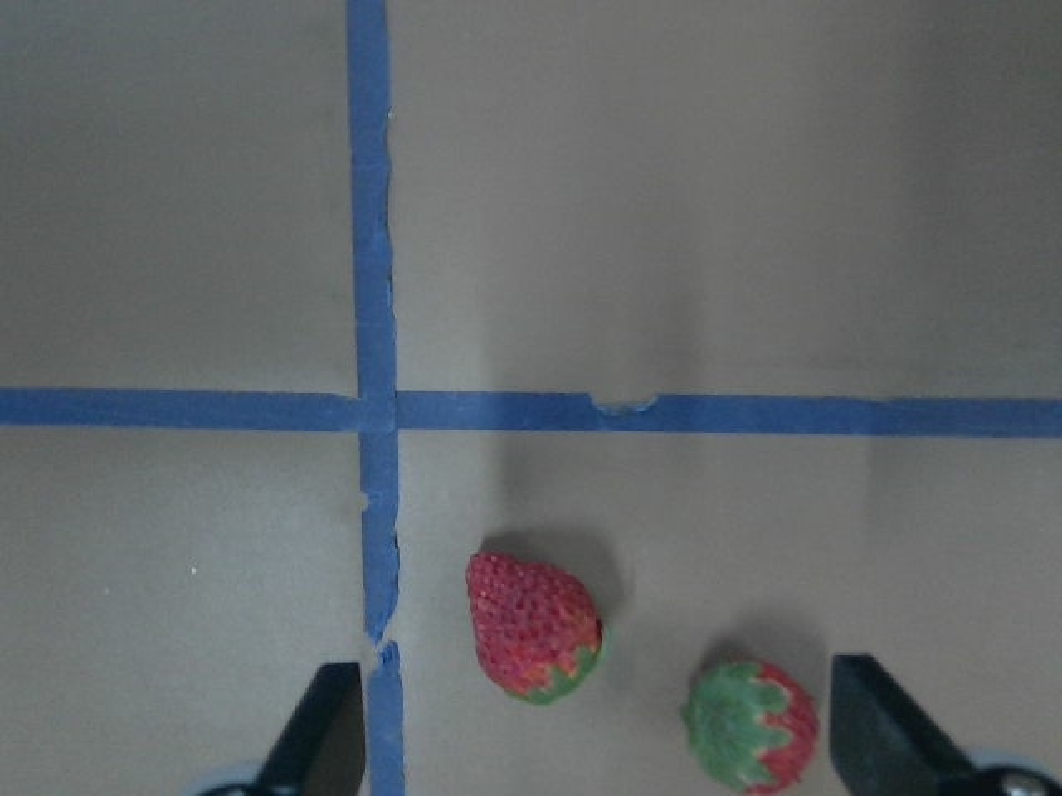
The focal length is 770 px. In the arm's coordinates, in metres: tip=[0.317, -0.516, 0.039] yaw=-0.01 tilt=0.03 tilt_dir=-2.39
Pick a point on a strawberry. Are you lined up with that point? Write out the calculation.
Strawberry: pixel (536, 622)
Spot straight below the gripper: (587, 634)
Error right in the picture ~ -0.012 m
Error up in the picture ~ 0.004 m
Picture right, in the arm's axes = (cos(yaw), sin(yaw)) = (cos(-0.01), sin(-0.01)) = (1.000, -0.010)
Picture up, in the arm's axes = (-sin(yaw), cos(yaw)) = (0.010, 1.000)
Move = error right * picture right + error up * picture up = -0.012 * (1.000, -0.010) + 0.004 * (0.010, 1.000) = (-0.012, 0.004) m
Target = tip + move = (0.317, -0.516) + (-0.012, 0.004) = (0.305, -0.512) m
Distance to move = sqrt((-0.012)**2 + 0.004**2) = 0.013 m
Lined up (within 0.02 m)? 0.013 < 0.02, so yes
